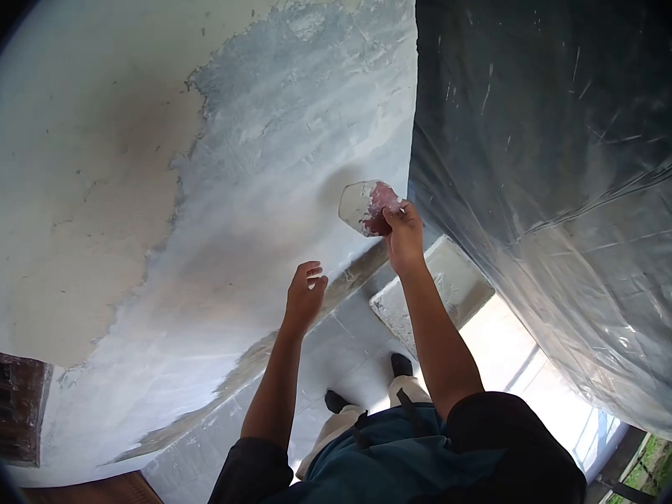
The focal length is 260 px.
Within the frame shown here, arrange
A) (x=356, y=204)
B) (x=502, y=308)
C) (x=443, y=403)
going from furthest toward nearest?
1. (x=502, y=308)
2. (x=356, y=204)
3. (x=443, y=403)

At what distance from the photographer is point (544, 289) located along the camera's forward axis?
2.300 feet

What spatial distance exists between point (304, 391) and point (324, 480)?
3.369 ft

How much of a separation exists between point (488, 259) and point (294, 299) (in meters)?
0.912

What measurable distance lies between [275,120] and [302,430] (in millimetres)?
1394

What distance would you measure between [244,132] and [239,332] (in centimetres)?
60.9

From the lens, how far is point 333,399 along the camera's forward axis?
116.0cm

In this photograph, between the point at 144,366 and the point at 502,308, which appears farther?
the point at 502,308

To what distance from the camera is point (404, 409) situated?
19.69 inches

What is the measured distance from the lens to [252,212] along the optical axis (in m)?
0.410

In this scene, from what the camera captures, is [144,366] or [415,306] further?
[144,366]

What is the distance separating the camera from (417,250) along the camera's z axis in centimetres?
39.4

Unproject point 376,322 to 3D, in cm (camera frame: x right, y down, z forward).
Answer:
(20.2, 35.4, 124.9)

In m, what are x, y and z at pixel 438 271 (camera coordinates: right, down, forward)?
(0.352, 0.066, 0.837)

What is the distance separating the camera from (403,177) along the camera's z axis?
0.709 metres

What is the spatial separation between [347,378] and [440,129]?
115.2 cm

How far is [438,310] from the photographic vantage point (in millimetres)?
360

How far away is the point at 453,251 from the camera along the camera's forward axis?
81.4cm

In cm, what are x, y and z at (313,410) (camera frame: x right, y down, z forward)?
(-12.1, 82.7, 116.0)

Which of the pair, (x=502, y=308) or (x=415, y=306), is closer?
(x=415, y=306)

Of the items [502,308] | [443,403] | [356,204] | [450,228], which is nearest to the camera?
[443,403]

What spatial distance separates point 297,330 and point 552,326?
109.2cm

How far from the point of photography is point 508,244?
0.739 m
